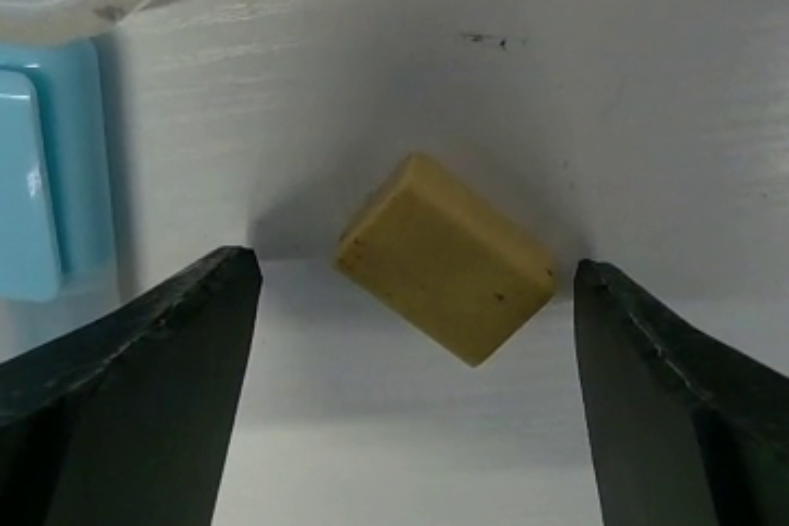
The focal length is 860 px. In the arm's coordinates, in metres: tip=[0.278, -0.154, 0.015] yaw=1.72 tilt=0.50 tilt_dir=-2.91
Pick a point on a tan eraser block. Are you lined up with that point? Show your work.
Tan eraser block: pixel (431, 248)
Where the gripper would land: (408, 275)
Offset right in the picture ≈ 0.004 m
Offset up in the picture ≈ 0.009 m
Picture right, in the arm's axes = (cos(yaw), sin(yaw)) = (cos(1.72), sin(1.72)) = (-0.149, 0.989)
Picture up, in the arm's axes = (-sin(yaw), cos(yaw)) = (-0.989, -0.149)
Move = offset right × picture right + offset up × picture up = 0.004 × (-0.149, 0.989) + 0.009 × (-0.989, -0.149) = (-0.009, 0.003) m
Target = tip + move = (0.278, -0.154) + (-0.009, 0.003) = (0.269, -0.151) m
Length of the move = √((-0.009)² + 0.003²) = 0.009 m
Lined up (within 0.02 m)? 0.009 < 0.02, so yes
